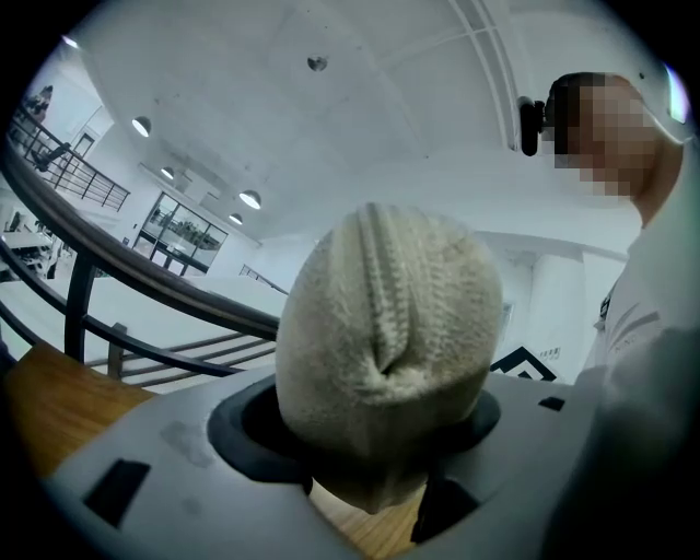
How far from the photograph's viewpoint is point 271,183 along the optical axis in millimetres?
3558

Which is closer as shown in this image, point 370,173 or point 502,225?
point 502,225

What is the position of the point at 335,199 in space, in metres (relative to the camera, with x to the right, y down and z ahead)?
(-0.354, -1.498, 2.929)

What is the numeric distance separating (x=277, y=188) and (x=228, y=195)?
2.07m

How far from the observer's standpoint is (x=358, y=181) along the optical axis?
8.984 ft

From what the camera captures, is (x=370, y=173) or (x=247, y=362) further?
(x=370, y=173)

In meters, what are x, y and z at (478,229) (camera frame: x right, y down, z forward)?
(1.011, -0.408, 1.135)

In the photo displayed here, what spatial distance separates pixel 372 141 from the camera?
2124 millimetres

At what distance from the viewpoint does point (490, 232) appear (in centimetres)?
106.3

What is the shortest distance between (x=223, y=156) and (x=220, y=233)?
3012mm

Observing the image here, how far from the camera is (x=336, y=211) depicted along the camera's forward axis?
2.68 m

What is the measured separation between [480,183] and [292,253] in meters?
3.65

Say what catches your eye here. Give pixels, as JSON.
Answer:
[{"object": "case", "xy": [382, 327]}]

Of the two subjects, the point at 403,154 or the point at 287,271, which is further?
the point at 287,271

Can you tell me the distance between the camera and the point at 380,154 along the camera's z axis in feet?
7.54

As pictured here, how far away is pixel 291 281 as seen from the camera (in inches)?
126.47

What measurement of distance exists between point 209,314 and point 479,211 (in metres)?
1.83

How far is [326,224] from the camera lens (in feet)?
8.85
